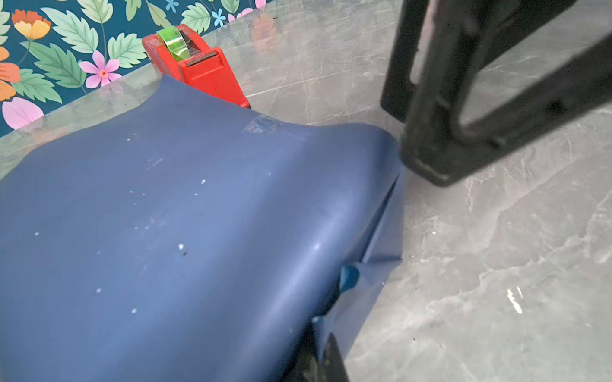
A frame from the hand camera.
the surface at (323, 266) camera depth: 9.2 cm
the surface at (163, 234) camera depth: 11.5 cm
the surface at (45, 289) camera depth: 11.2 cm
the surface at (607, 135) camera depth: 20.9 cm
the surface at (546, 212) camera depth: 17.5 cm
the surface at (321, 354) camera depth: 8.3 cm
